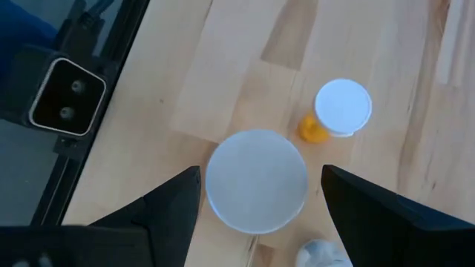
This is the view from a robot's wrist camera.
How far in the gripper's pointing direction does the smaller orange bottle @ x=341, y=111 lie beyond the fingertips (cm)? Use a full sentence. The forward distance from the fingertips along the tool axis to the smaller orange bottle @ x=341, y=111 is 1.2 cm.
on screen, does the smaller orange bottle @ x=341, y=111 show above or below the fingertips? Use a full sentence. The smaller orange bottle @ x=341, y=111 appears above the fingertips in the image.
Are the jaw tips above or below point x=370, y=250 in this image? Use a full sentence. The jaw tips appear above point x=370, y=250 in the image.
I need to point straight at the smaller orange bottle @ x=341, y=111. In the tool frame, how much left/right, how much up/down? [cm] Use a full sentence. To line the gripper up with the smaller orange bottle @ x=341, y=111 in its own frame, it should move 3.6 cm to the right and 2.6 cm up.
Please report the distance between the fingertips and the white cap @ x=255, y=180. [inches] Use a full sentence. The gap from the gripper tips to the white cap @ x=255, y=180 is around 0.3 in.
